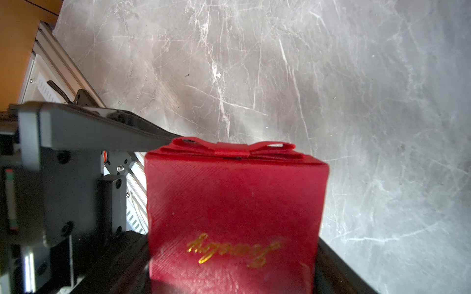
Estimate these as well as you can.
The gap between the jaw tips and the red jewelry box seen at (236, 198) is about 35 mm.
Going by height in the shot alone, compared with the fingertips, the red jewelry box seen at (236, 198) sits higher.
